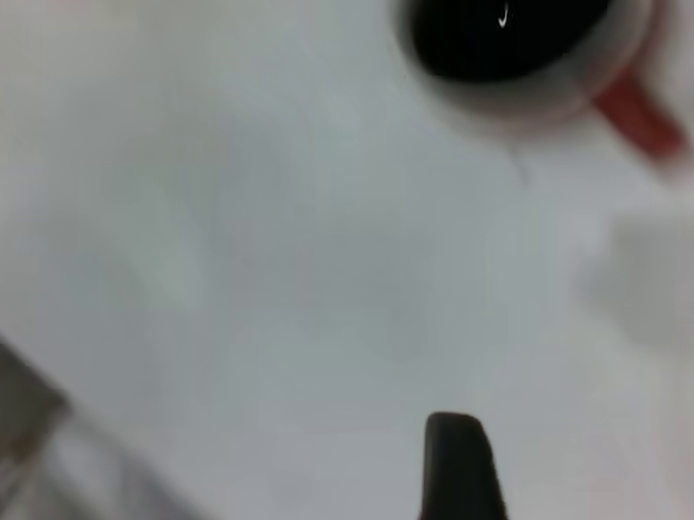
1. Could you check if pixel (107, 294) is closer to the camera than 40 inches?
Yes
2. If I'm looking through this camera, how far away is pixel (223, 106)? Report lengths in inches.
It's about 16 inches away.
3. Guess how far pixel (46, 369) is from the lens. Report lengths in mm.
468 millimeters, roughly.
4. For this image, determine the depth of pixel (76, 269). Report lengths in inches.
Depth: 18 inches.
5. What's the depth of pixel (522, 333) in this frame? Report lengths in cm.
That's 37 centimeters.
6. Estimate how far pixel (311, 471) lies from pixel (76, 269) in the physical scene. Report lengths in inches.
approx 7 inches
